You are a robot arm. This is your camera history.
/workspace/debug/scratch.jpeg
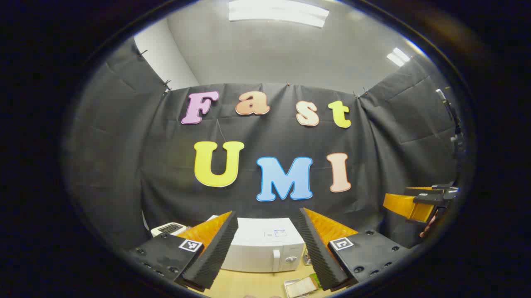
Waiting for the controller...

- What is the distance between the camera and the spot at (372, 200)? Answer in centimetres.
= 69.8
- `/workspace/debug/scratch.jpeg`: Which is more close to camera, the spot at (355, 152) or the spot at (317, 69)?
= spot at (355, 152)
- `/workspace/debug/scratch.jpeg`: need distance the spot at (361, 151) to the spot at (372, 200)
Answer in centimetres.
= 47.1
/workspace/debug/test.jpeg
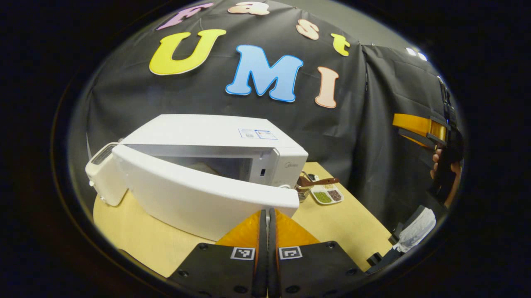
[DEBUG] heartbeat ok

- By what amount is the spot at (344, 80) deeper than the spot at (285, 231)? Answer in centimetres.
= 59.8
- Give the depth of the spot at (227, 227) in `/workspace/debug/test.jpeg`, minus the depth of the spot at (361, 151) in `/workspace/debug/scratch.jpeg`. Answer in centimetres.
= -70.1
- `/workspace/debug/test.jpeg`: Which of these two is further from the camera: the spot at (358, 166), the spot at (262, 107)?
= spot at (358, 166)
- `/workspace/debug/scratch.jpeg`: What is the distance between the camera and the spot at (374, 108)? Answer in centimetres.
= 83.2
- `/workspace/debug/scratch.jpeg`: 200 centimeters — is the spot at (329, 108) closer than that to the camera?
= yep
